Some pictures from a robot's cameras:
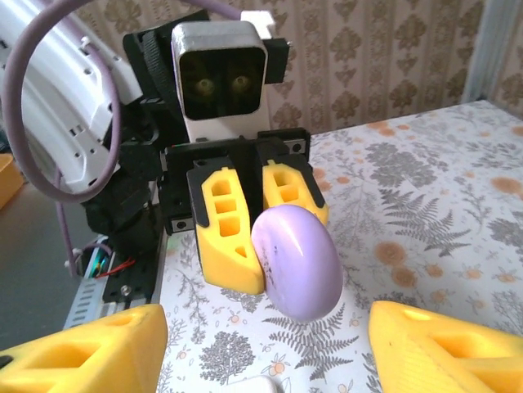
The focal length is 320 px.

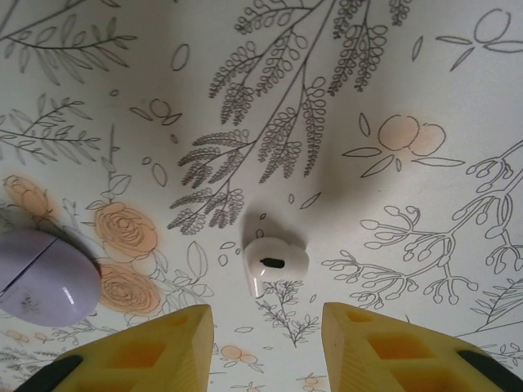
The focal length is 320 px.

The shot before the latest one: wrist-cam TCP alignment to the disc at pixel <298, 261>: 0.4 inches right, then 0.0 inches up
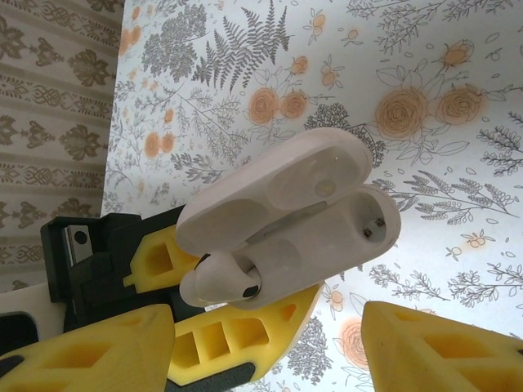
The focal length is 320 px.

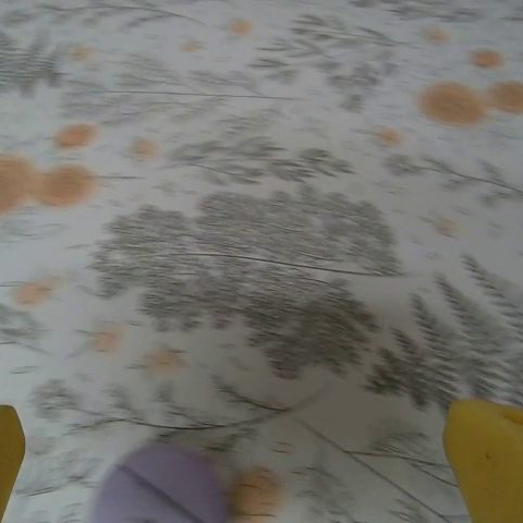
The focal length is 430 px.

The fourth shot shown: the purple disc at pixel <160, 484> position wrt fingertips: 1.0 inches left, then 2.5 inches down, then 1.3 inches forward
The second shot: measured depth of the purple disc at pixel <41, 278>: 4.6 inches
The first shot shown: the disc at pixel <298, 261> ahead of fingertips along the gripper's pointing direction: 1.0 inches
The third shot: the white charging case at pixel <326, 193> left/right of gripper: right
